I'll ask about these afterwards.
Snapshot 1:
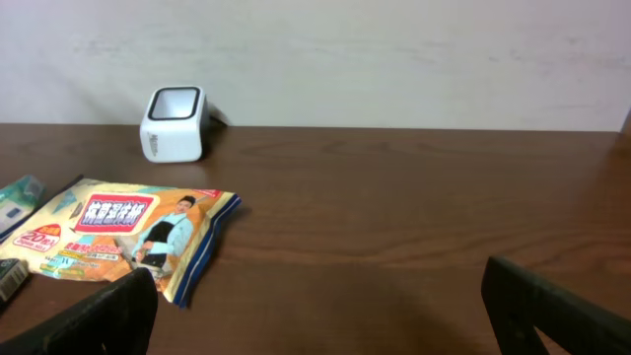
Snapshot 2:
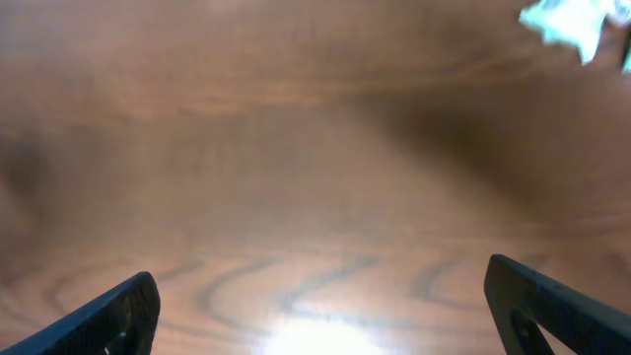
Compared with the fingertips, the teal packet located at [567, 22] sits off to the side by 10 in right.
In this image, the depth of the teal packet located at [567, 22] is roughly 12 in.
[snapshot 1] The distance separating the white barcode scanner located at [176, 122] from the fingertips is 17 in.
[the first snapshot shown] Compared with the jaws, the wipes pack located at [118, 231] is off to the left.
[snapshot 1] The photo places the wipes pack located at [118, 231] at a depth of 12 in.
